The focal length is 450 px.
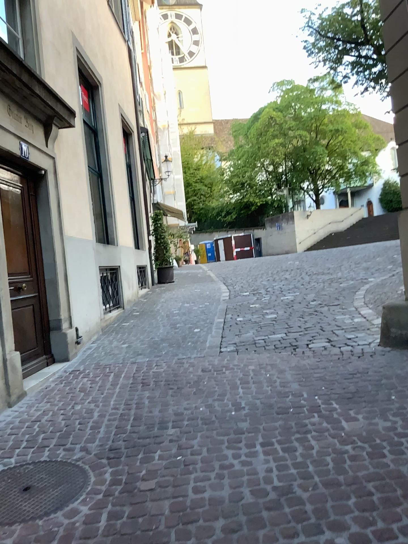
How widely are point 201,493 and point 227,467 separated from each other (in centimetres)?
27

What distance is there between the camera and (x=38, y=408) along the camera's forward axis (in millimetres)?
3861

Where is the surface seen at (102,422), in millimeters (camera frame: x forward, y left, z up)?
(3484, 777, -1206)

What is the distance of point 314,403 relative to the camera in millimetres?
3389

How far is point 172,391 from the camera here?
4.02m

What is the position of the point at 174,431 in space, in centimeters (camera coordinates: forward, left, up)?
(320, 20, -117)

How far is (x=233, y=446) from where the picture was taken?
9.44ft

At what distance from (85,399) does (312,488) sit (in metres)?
2.33

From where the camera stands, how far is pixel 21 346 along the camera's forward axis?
472cm

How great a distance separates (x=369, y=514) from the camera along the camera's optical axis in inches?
81.5

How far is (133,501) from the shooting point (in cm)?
241

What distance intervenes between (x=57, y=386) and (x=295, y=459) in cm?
265

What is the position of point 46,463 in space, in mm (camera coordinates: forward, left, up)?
(2910, 1004, -1266)

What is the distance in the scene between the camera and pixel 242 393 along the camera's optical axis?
149 inches

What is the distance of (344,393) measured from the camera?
3545mm
